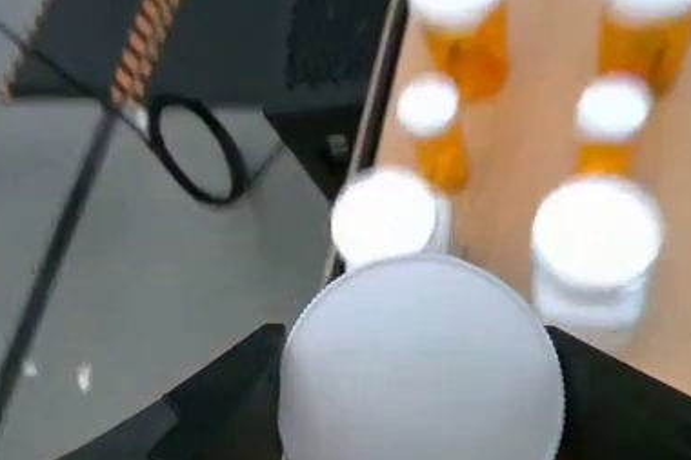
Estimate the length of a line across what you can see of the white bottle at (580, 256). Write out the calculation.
Real span ≈ 3.7 cm
Edge pixels: (531, 244), (649, 274)
Apparent span = sqrt((649 - 531)^2 + (274 - 244)^2) = 122 px
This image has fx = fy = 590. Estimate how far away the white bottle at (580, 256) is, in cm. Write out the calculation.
Distance from the camera = focal length * real span / apparent span = 590 * 3.7 / 122 = 17.9 cm
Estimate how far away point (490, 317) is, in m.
0.089
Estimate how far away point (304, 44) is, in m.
0.807
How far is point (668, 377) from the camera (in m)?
0.240
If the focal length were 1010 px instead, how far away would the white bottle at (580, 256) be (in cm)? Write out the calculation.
Distance from the camera = focal length * real span / apparent span = 1010 * 3.7 / 122 = 30.6 cm
